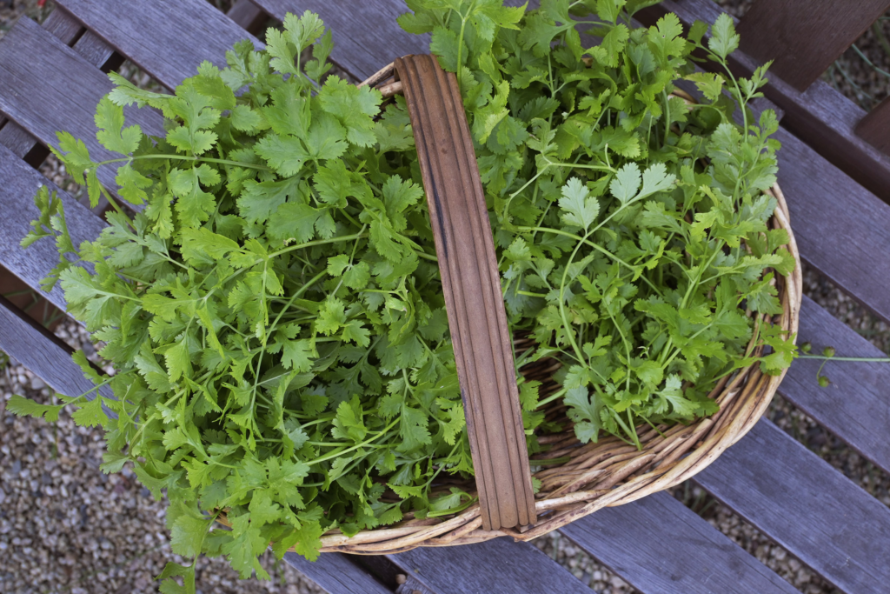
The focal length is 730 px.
Ranking the wicker basket and the bamboo handle grip by distance from the camera, which comes out farther?
wicker basket

Of the two, the point at (x=730, y=272) and the point at (x=789, y=64), which one is farther back?
point at (x=789, y=64)

What's the camera depth reading for the point at (x=313, y=149)? Measure in inches. Digits only.
16.3

From the wicker basket at (x=601, y=457), how far is the bamboo handle grip at (x=470, y=290)? Measure in inches. Digits only.
6.5

camera to the point at (x=492, y=498) distance pls
Measure in inches. Digits only.
16.3

